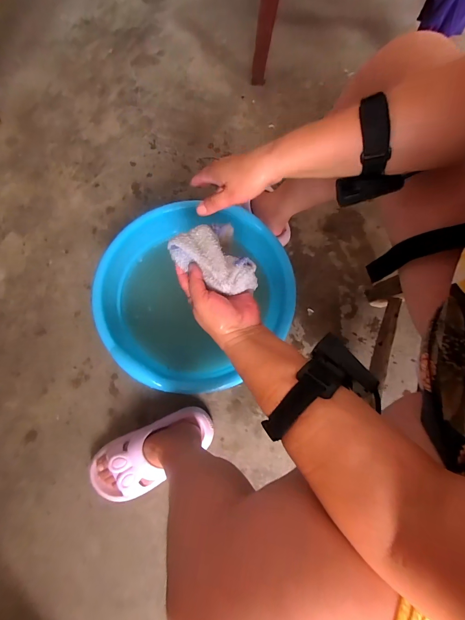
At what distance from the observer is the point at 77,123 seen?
88.5 cm

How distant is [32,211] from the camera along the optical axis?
2.582 feet

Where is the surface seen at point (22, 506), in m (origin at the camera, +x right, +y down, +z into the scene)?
(-0.431, 0.399, 0.615)

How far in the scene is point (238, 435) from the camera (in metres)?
0.676

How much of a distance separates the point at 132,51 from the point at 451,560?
4.673ft

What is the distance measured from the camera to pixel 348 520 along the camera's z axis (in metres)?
0.240

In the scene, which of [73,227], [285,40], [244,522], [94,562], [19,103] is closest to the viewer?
[244,522]

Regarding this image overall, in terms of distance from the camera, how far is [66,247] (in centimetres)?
76.9

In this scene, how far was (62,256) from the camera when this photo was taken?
2.512ft

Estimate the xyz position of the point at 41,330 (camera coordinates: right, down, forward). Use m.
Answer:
(-0.465, 0.046, 0.703)

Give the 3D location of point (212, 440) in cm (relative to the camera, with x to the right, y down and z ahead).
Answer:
(-4.5, 27.9, 66.8)

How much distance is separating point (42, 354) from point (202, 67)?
3.385 ft

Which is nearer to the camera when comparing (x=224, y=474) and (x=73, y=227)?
(x=224, y=474)

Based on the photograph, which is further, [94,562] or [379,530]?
[94,562]

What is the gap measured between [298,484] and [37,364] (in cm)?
65.3

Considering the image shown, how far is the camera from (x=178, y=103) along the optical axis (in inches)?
35.75

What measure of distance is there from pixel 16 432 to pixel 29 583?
270mm

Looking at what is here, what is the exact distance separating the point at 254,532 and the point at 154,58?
132.9 cm

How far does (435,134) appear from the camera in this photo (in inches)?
11.07

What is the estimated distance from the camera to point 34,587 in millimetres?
565

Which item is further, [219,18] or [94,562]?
[219,18]

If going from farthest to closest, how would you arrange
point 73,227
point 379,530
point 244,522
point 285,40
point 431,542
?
point 285,40 > point 73,227 > point 244,522 > point 379,530 > point 431,542

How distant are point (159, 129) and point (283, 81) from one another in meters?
0.445
